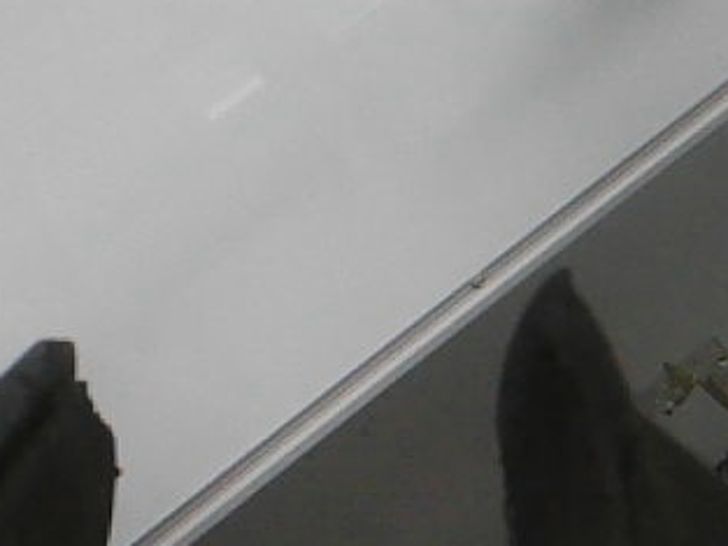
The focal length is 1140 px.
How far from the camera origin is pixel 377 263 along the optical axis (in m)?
0.407

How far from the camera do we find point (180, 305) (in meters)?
0.368

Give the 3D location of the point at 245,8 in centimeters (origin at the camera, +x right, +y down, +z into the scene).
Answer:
(-3.4, -7.7, 32.5)

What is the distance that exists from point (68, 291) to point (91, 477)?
0.763 feet

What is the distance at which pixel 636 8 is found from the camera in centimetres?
41.0

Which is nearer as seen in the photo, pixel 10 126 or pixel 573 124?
pixel 10 126

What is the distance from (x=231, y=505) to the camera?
425 mm

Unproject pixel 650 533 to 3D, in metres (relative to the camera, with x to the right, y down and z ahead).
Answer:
(0.023, 0.021, 0.095)

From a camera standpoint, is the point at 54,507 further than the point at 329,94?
No

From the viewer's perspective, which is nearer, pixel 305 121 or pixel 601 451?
pixel 601 451

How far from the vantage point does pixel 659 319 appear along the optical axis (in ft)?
3.836

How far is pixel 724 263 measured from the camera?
1184 millimetres

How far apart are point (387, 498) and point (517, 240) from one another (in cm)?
72.2

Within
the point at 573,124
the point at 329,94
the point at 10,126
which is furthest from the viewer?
the point at 573,124

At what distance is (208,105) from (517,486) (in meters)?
0.226

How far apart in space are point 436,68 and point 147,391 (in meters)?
0.143

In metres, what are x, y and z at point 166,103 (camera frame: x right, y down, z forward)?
(-0.058, -0.049, 0.327)

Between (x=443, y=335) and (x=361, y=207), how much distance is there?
7.7 cm

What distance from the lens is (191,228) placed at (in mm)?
355

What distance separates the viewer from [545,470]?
0.394 ft

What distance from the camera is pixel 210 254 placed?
36.5cm

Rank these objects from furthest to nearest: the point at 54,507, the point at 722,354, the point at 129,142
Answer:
the point at 722,354, the point at 129,142, the point at 54,507

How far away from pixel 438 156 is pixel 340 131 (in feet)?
0.145
